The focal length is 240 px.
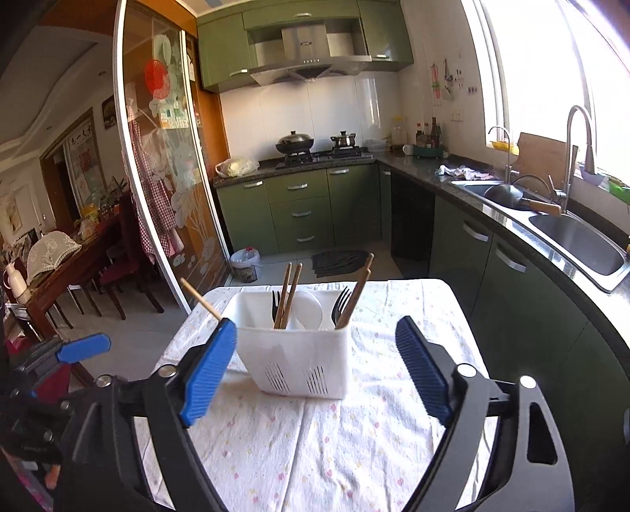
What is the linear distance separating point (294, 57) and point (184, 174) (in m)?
1.275

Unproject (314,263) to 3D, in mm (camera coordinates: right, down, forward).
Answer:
(8, 27, 2021)

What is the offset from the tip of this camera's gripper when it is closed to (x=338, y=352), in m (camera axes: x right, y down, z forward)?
(0.025, 0.058, 0.108)

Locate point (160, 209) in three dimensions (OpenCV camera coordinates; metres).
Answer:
(-0.809, -0.267, 1.086)

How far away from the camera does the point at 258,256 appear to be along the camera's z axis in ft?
6.255

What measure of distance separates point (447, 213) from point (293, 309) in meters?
0.821

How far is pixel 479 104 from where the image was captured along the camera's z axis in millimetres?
987

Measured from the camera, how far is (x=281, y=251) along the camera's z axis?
206.4cm

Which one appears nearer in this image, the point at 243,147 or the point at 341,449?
the point at 341,449

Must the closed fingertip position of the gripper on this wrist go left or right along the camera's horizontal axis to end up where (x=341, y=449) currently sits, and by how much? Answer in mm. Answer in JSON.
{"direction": "right", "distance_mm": 35}

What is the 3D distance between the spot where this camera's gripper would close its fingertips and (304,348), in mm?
124

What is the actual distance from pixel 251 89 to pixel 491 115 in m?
1.989

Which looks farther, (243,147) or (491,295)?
(243,147)

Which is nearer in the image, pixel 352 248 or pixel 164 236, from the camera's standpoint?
pixel 164 236

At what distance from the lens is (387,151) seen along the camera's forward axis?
1981mm

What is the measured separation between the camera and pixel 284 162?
193.9cm

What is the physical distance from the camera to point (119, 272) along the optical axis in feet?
4.803

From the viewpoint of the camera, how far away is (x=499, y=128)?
37.66 inches

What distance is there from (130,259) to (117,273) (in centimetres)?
22.0

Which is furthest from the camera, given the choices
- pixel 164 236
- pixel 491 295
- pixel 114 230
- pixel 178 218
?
pixel 114 230

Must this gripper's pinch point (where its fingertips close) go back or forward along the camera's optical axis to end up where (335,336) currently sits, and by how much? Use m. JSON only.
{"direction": "forward", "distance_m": 0.094}

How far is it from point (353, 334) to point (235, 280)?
1697 mm

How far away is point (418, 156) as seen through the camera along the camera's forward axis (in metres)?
1.638

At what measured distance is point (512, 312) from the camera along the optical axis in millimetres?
496

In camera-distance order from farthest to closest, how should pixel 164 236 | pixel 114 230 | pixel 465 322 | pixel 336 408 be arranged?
pixel 114 230 > pixel 164 236 > pixel 465 322 > pixel 336 408

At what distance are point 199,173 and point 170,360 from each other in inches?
59.73

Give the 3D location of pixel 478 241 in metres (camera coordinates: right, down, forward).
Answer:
(0.538, -0.060, 0.656)
